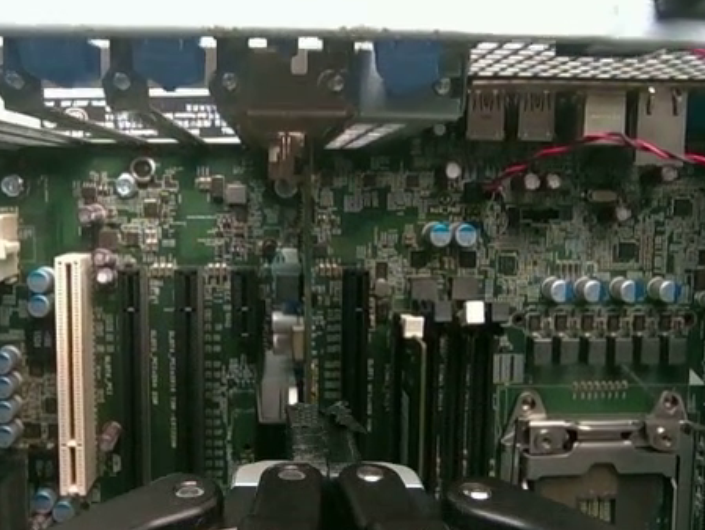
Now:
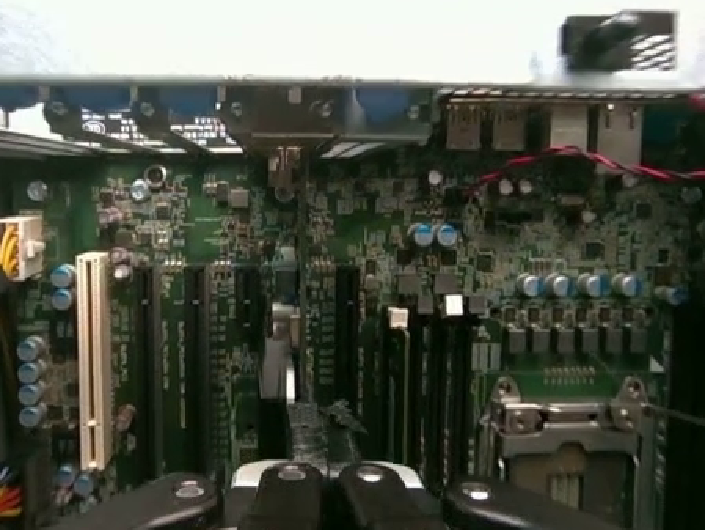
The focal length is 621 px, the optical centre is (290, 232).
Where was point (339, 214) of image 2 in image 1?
[347, 211]
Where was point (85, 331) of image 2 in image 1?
[64, 340]
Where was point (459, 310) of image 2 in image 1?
[480, 318]
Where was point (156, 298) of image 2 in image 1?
[143, 304]
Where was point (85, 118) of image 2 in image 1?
[49, 95]
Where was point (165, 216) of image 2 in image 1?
[154, 213]
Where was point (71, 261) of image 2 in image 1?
[49, 264]
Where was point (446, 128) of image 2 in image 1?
[467, 115]
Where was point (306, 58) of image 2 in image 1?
[317, 1]
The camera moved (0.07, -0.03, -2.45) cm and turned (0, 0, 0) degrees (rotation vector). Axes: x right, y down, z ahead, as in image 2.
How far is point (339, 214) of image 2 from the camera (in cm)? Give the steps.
In image 1: (347, 211)
Lens distortion: small
Without the rotation = (347, 211) rotated by (0, 0, 0) degrees = (347, 211)
Parallax in x = 347 - 339 = 8 px, too small to triangulate
Depth by eye ≈ 25.4 cm
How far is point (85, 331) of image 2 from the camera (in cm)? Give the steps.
In image 1: (64, 340)
Lens distortion: small
Without the rotation = (64, 340) rotated by (0, 0, 0) degrees = (64, 340)
Parallax in x = 64 - 85 = -21 px
Pixels from centre = 64 - 290 = -226 px
Depth = (focal length * move right - pixels from centre * move ahead) / parallax = (621 * 0.07 - (-226) * (-2.45)) / (-21) = (43.47 - 553.7) / (-21) = -510.23 / (-21) = 24.3 cm
